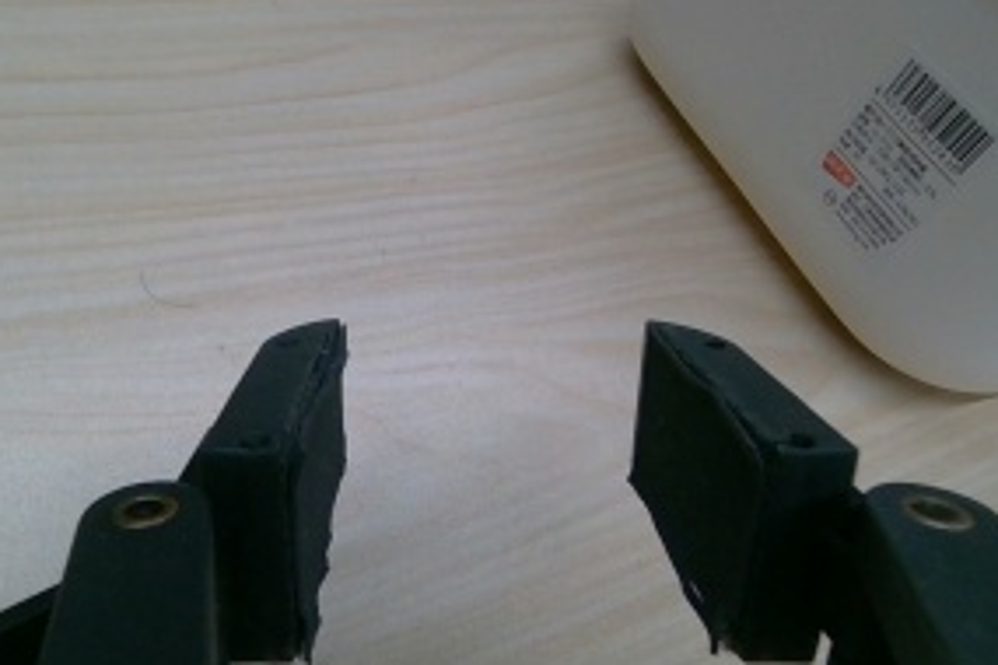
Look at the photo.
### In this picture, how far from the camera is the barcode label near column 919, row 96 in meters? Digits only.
0.151

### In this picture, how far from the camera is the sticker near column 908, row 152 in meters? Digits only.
0.155

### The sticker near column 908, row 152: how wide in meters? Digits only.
0.035

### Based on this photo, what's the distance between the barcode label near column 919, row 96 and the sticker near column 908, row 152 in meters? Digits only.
0.011

